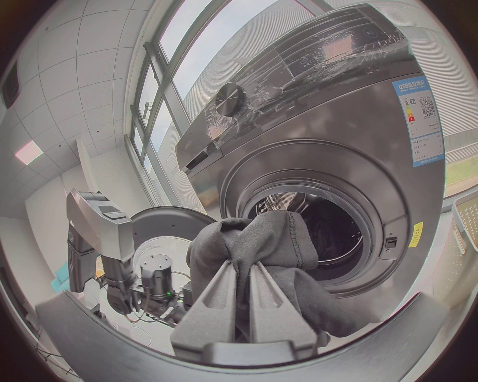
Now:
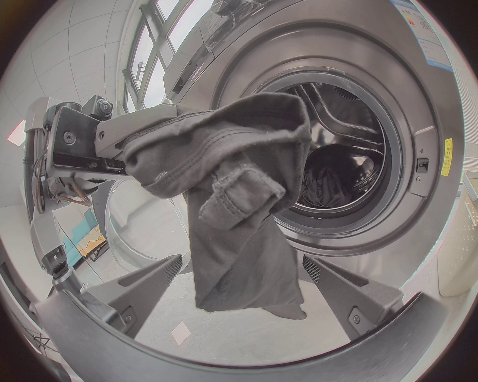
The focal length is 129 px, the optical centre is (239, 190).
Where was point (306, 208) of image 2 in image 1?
hidden
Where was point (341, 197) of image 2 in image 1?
[333, 249]
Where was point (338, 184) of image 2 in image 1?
[331, 237]
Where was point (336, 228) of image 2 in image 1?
[325, 280]
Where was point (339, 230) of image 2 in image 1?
[328, 281]
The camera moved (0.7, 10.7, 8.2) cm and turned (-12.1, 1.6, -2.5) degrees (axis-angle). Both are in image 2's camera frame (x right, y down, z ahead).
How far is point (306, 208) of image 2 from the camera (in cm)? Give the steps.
Same point in image 1: hidden, so can't triangulate
Depth ≈ 33.1 cm
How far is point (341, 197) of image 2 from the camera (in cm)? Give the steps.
Same point in image 1: (333, 249)
Lens distortion: too large to triangulate
Depth ≈ 29.3 cm
